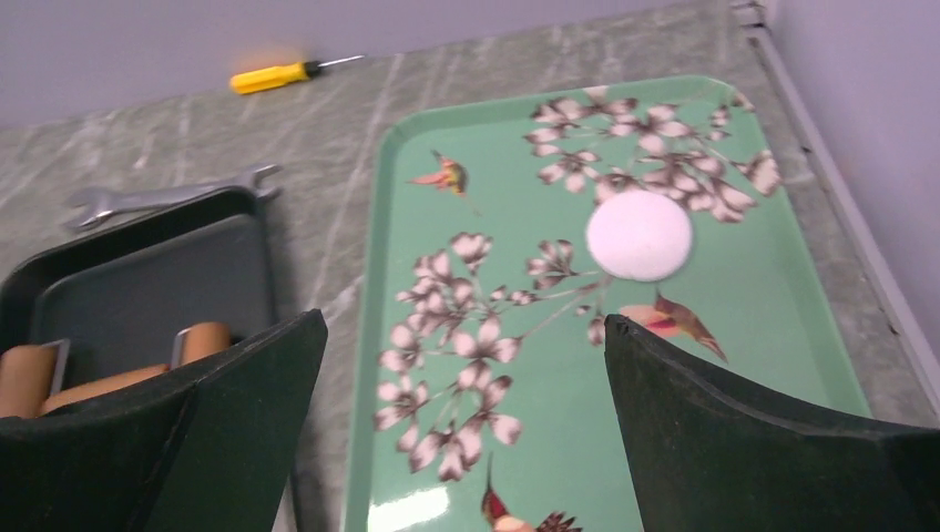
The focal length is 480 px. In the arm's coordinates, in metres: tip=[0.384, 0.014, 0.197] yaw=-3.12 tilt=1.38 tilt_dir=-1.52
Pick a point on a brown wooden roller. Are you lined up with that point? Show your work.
Brown wooden roller: at (28, 362)
Where the gripper would land, going straight down: (520, 429)
Offset right in the picture ~ -0.373 m
Offset up in the picture ~ 0.054 m
Picture right, in the arm's axes = (cos(yaw), sin(yaw)) = (cos(-3.12), sin(-3.12)) = (-1.000, -0.022)
Picture up, in the arm's axes = (-sin(yaw), cos(yaw)) = (0.022, -1.000)
Move = offset right * picture right + offset up * picture up = -0.373 * (-1.000, -0.022) + 0.054 * (0.022, -1.000) = (0.374, -0.046) m
New position = tip + move = (0.384, 0.014) + (0.374, -0.046) = (0.758, -0.032) m
Distance to move = sqrt(0.374**2 + (-0.046)**2) = 0.377 m
Lined up (within 0.02 m)? 0.377 >= 0.02, so no
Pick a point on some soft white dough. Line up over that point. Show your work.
Soft white dough: at (637, 224)
Where the gripper would land, going straight down: (520, 429)
Offset right in the picture ~ 0.093 m
Offset up in the picture ~ 0.141 m
Picture right, in the arm's axes = (cos(yaw), sin(yaw)) = (cos(-3.12), sin(-3.12)) = (-1.000, -0.022)
Picture up, in the arm's axes = (-sin(yaw), cos(yaw)) = (0.022, -1.000)
Move = offset right * picture right + offset up * picture up = 0.093 * (-1.000, -0.022) + 0.141 * (0.022, -1.000) = (-0.090, -0.143) m
New position = tip + move = (0.384, 0.014) + (-0.090, -0.143) = (0.294, -0.129) m
Distance to move = sqrt((-0.090)**2 + (-0.143)**2) = 0.169 m
Already lined up (within 0.02 m)? 0.169 >= 0.02, so no
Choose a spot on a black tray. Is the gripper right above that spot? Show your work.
Black tray: at (167, 272)
Where the gripper would land, going straight down: (520, 429)
Offset right in the picture ~ -0.303 m
Offset up in the picture ~ 0.140 m
Picture right, in the arm's axes = (cos(yaw), sin(yaw)) = (cos(-3.12), sin(-3.12)) = (-1.000, -0.022)
Picture up, in the arm's axes = (-sin(yaw), cos(yaw)) = (0.022, -1.000)
Move = offset right * picture right + offset up * picture up = -0.303 * (-1.000, -0.022) + 0.140 * (0.022, -1.000) = (0.306, -0.133) m
New position = tip + move = (0.384, 0.014) + (0.306, -0.133) = (0.690, -0.119) m
Distance to move = sqrt(0.306**2 + (-0.133)**2) = 0.334 m
Lined up (within 0.02 m)? 0.334 >= 0.02, so no
